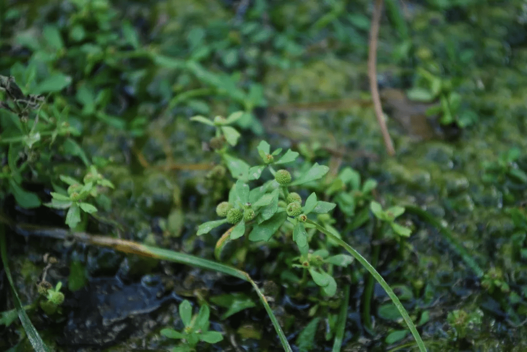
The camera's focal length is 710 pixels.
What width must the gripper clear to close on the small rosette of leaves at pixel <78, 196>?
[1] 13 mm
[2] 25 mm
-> [1] 13 mm
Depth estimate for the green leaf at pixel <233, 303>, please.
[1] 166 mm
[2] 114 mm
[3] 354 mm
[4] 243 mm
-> [1] 166 mm
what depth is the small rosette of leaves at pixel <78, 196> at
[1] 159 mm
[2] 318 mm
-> [1] 159 mm
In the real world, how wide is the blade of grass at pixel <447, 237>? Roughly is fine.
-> 2 mm
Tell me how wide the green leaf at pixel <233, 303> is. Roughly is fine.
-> 5 mm
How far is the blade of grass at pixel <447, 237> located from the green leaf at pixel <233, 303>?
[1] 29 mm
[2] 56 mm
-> [2] 56 mm
